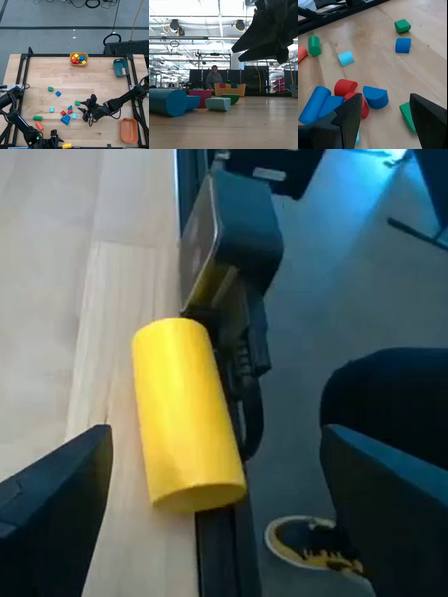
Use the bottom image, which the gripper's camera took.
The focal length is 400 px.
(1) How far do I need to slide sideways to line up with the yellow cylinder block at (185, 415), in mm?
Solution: 7 mm left
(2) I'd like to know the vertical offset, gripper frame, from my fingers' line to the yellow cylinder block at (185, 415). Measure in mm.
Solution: 3 mm up
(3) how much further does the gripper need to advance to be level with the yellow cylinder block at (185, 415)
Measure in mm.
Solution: 14 mm
